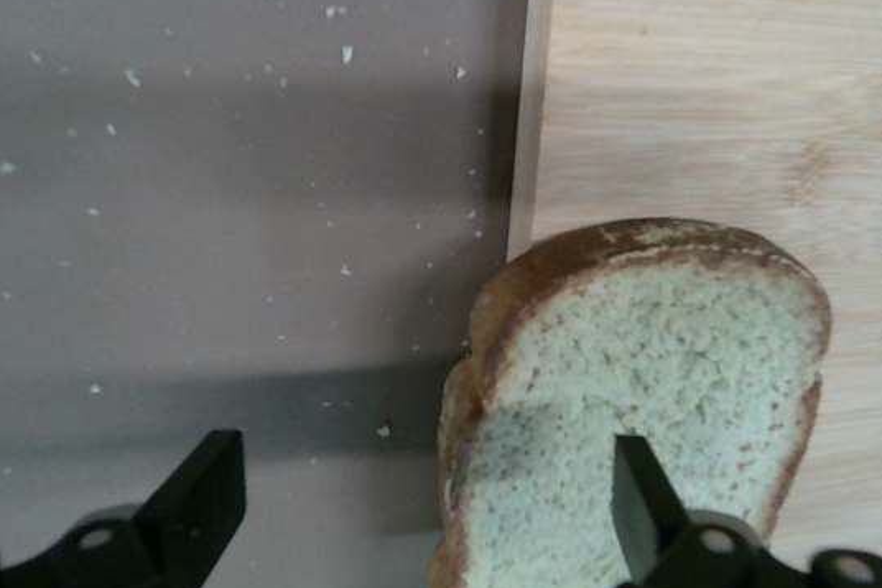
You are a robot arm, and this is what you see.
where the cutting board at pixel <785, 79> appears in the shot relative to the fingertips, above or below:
Above.
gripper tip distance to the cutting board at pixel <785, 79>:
0.132 m.
